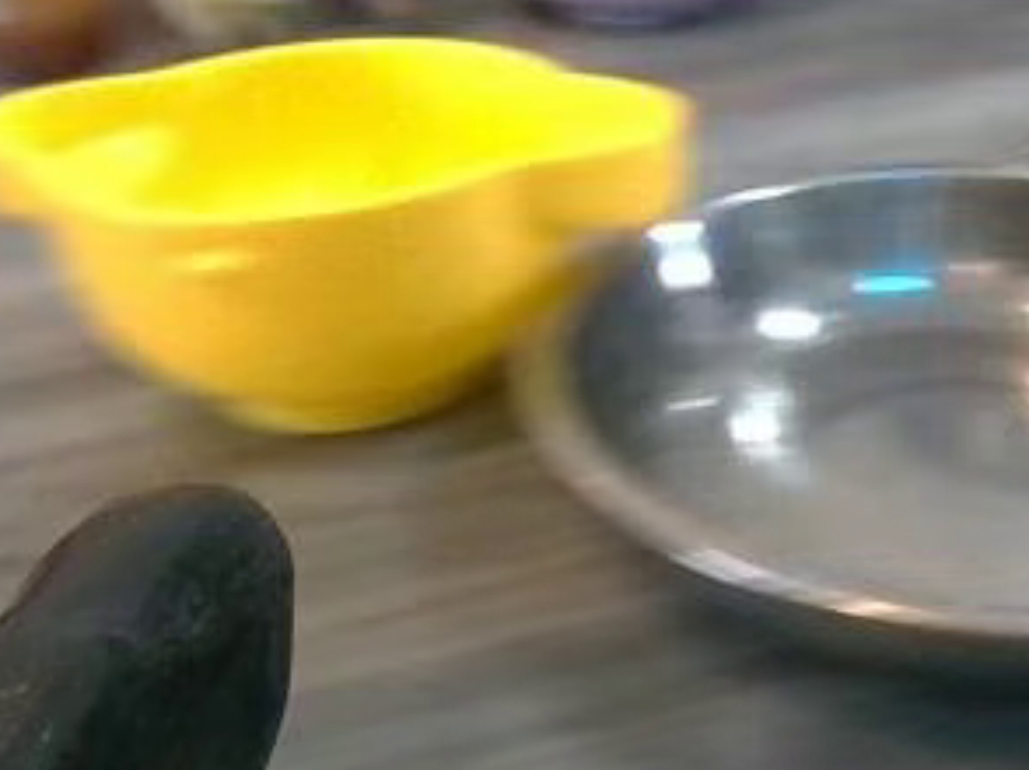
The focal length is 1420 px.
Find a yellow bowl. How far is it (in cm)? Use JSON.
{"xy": [309, 232], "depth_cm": 23.9}
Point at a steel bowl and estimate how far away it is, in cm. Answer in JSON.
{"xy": [957, 421], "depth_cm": 27.4}
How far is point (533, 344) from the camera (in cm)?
25.2
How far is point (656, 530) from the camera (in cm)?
21.2
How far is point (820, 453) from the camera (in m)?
0.27
